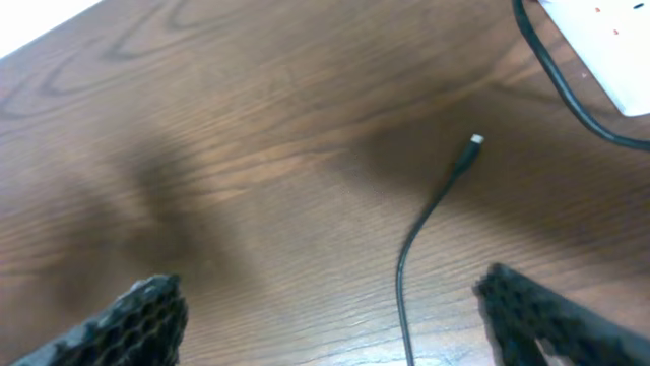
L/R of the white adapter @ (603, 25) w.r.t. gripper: right
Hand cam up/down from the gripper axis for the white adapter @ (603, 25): up
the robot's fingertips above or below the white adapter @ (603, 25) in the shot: below
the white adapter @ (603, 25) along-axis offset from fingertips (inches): 8
